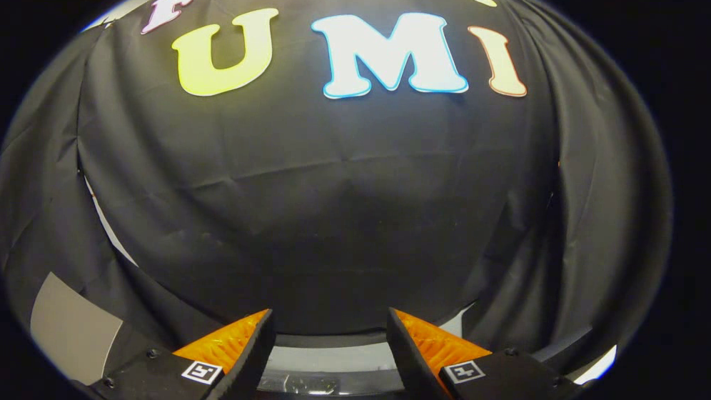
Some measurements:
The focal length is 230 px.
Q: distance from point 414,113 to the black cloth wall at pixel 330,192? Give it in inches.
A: 12.5 inches.
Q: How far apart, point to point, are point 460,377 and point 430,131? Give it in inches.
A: 23.3 inches.
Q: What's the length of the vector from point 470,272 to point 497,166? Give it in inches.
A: 19.2 inches.
